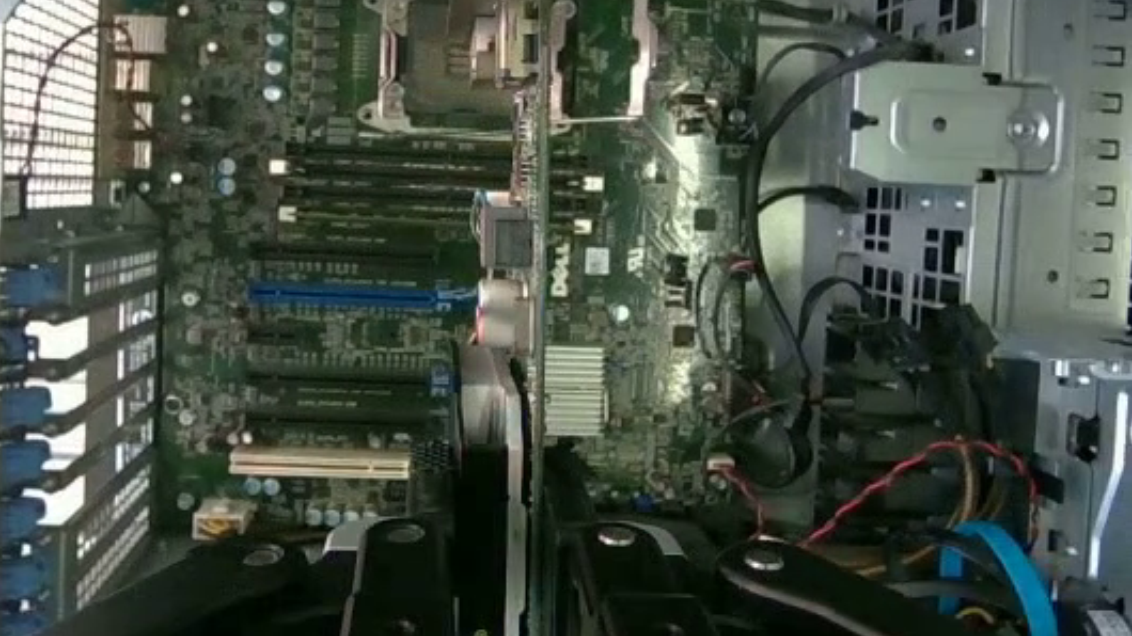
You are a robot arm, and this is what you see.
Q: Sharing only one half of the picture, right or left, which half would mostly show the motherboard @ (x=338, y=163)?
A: left
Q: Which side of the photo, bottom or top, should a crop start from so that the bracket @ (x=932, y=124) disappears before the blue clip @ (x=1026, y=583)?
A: top
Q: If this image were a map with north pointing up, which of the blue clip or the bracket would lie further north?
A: the bracket
